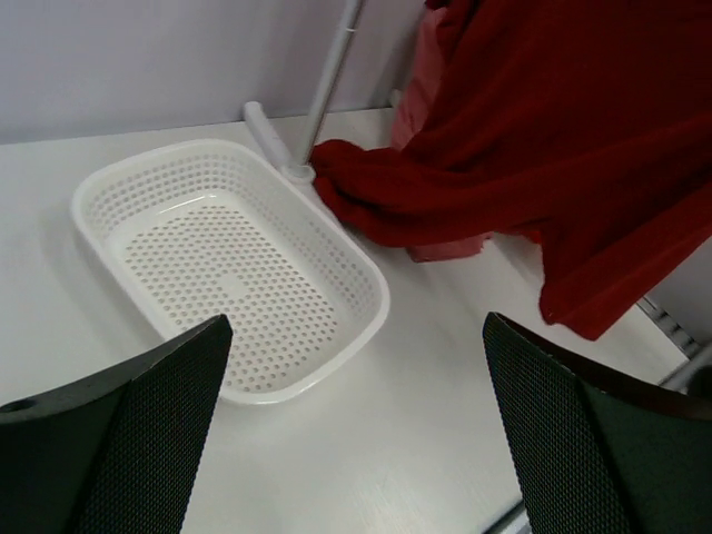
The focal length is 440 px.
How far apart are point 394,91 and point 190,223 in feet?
1.834

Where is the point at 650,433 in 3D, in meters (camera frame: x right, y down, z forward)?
(0.043, 0.024, 0.064)

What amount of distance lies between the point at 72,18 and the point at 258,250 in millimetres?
366

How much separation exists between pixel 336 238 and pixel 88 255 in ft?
0.997

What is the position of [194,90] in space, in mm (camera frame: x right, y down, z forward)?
(-267, -290, 695)

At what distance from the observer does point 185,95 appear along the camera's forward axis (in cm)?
69.2

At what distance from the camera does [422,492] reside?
1.530 ft

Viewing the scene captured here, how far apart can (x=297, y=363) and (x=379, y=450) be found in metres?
0.136

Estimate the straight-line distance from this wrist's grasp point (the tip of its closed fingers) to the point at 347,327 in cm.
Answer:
41.2

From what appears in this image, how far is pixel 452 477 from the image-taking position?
48.6 cm

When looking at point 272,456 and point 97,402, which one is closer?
point 97,402

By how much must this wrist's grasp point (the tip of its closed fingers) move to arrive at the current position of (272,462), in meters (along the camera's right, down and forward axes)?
(-0.088, 0.179, 0.294)

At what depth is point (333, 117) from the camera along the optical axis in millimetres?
850

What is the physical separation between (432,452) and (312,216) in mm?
320

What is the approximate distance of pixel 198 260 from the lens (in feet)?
1.846

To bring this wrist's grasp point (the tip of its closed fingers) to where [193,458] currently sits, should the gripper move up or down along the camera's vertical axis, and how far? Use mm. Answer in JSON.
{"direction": "down", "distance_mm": 33}

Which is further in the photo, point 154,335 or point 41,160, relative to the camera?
point 41,160

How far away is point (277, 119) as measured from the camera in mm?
795

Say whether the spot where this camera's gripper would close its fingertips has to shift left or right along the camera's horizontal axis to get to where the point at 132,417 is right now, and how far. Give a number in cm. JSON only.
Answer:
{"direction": "left", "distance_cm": 4.3}

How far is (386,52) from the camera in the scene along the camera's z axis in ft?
2.772

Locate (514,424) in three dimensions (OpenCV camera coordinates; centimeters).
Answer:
(4.3, 4.3, 12.0)

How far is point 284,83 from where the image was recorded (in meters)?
0.776

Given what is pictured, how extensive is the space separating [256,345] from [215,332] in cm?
39.8

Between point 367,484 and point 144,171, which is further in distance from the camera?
point 144,171

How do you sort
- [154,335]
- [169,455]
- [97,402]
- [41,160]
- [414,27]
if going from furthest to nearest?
[414,27], [41,160], [154,335], [169,455], [97,402]

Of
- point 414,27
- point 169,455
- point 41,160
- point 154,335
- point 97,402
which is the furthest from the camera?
point 414,27

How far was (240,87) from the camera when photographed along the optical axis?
734 mm
